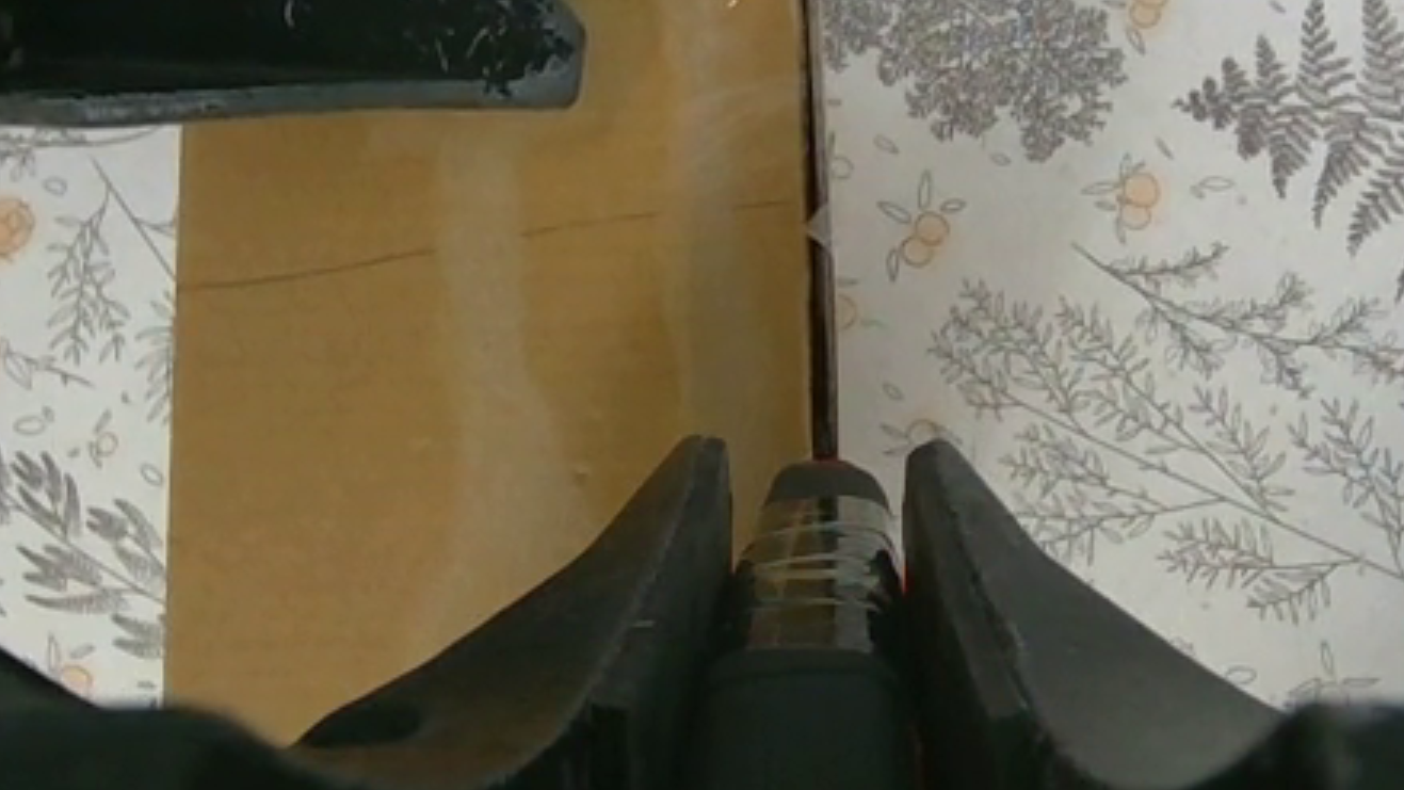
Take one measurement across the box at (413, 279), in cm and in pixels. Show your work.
True size ≈ 11.0 cm
Edge pixels: (180, 279), (823, 279)
Size in pixels = 823 − 180 = 643 px
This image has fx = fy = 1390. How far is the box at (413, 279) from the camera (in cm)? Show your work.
Distance from the camera = focal length × true size ÷ size in pixels = 1390 × 11.0 ÷ 643 = 23.8 cm
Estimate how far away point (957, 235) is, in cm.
39.7
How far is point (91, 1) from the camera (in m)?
0.148
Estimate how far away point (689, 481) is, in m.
0.128
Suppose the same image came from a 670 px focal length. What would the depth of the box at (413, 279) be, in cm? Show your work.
Distance from the camera = focal length × true size ÷ size in pixels = 670 × 11.0 ÷ 643 = 11.5 cm
